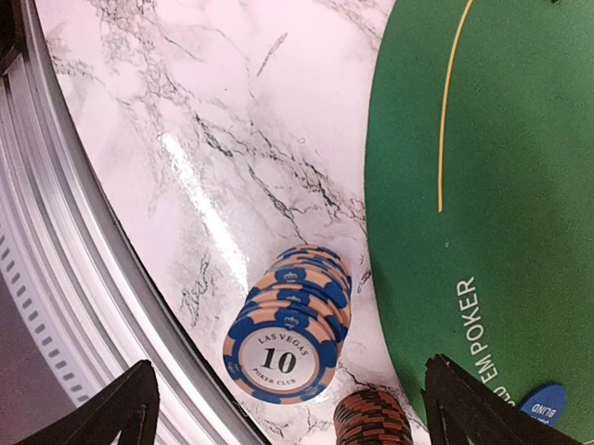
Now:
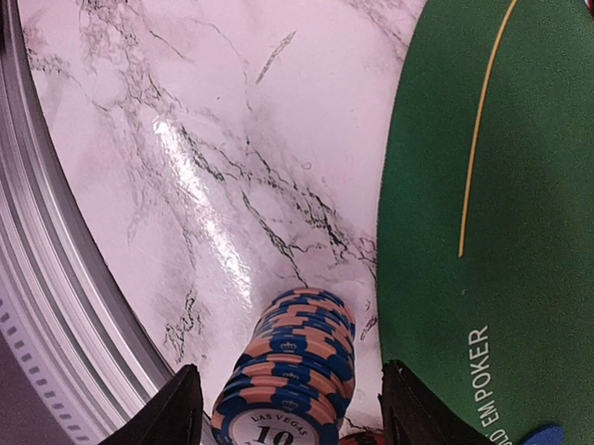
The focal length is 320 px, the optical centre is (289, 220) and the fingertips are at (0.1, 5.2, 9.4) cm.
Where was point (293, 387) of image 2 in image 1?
[294, 307]
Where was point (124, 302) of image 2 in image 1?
[144, 272]
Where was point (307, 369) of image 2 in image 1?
[307, 293]
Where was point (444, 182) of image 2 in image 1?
[419, 147]
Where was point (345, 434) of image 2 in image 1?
[351, 392]
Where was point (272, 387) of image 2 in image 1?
[276, 308]
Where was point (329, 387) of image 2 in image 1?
[327, 310]
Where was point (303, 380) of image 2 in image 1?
[304, 302]
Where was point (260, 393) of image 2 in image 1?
[266, 312]
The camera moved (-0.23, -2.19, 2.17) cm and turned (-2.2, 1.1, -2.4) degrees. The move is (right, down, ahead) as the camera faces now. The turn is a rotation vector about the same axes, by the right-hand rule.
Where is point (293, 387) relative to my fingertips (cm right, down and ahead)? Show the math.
Match in image 1: (294, 307)
Lens distortion: too large to triangulate
Depth ≈ 7.9 cm
Right of the camera ≈ 0.1 cm
Down from the camera ≈ 4.6 cm
From the fingertips = (right, down, depth) − fingertips = (0.1, 4.6, 7.9) − (0.1, 5.2, 9.4) = (0.0, -0.6, -1.5) cm
Between the fingers? maybe
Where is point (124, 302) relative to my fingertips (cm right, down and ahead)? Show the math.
Match in image 1: (144, 272)
Lens distortion: too large to triangulate
Depth ≈ 14.5 cm
Right of the camera ≈ -8.4 cm
Down from the camera ≈ 4.2 cm
From the fingertips = (right, down, depth) − fingertips = (-8.4, 4.2, 14.5) − (0.1, 5.2, 9.4) = (-8.5, -1.0, 5.1) cm
Between the fingers? no
